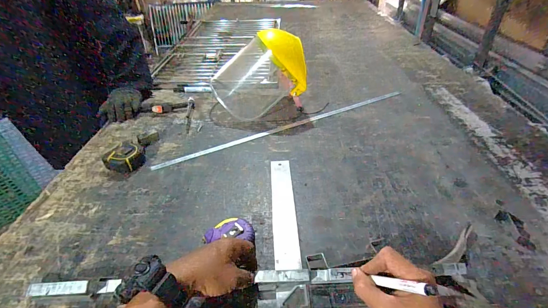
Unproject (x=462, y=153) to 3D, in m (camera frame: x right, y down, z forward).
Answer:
(0.454, -0.001, 0.681)

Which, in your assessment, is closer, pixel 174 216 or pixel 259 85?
pixel 174 216

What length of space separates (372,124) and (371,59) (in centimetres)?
50.0

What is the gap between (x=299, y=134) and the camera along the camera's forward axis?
74.8 cm

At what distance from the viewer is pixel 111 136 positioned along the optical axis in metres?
0.761

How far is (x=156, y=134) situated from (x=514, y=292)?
30.91 inches

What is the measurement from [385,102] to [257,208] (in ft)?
1.857

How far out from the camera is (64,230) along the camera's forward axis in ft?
1.710

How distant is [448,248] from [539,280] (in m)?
0.129

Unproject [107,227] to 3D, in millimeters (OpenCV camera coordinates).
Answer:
(-310, 136, 526)

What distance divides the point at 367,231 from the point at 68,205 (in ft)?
1.929

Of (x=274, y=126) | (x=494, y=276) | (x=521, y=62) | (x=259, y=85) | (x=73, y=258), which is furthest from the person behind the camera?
(x=521, y=62)

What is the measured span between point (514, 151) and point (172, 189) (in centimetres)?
80.4

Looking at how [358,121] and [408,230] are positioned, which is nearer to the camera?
[408,230]

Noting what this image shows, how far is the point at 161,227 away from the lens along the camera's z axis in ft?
1.728

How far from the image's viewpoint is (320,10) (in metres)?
1.954

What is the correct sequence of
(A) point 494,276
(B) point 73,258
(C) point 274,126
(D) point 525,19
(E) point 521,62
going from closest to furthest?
(A) point 494,276 → (B) point 73,258 → (C) point 274,126 → (E) point 521,62 → (D) point 525,19

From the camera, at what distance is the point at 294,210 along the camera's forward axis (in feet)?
1.799

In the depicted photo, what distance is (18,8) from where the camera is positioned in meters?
0.596

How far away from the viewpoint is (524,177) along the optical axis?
2.014 ft

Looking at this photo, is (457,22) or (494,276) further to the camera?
(457,22)

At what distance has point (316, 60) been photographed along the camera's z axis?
1.187 meters

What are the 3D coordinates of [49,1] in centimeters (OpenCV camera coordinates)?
(-53.1, -36.1, 67.0)
